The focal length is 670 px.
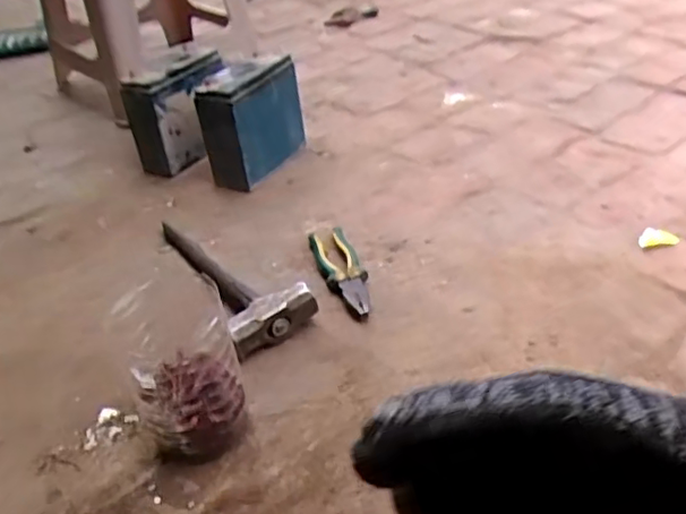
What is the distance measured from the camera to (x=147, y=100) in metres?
1.079

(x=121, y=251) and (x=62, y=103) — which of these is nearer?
(x=121, y=251)

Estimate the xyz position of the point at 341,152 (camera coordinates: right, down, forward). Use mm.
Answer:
(-3, -186, 1186)

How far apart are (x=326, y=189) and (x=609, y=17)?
111.8 centimetres

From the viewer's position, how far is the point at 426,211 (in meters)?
0.983

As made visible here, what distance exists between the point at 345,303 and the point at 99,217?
0.477 metres

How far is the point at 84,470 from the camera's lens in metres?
0.656

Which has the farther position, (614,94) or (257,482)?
(614,94)

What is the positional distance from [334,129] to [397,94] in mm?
205

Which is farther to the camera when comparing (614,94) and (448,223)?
(614,94)

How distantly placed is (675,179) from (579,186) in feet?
0.469

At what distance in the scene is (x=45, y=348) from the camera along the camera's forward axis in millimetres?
804

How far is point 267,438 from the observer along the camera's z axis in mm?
669

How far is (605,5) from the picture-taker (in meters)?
1.839

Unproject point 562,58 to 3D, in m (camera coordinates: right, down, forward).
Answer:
(0.485, -0.440, 1.479)

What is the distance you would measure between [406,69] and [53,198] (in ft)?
2.605

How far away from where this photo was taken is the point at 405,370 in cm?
73.2

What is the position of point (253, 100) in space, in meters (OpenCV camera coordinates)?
(-0.140, -0.243, 1.038)

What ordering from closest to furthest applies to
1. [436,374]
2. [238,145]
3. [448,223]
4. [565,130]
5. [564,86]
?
[436,374] < [448,223] < [238,145] < [565,130] < [564,86]

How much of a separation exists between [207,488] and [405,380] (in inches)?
9.25

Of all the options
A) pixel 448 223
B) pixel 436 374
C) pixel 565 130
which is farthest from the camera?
pixel 565 130

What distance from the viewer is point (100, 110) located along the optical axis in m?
1.452

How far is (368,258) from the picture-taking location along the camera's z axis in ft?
2.975
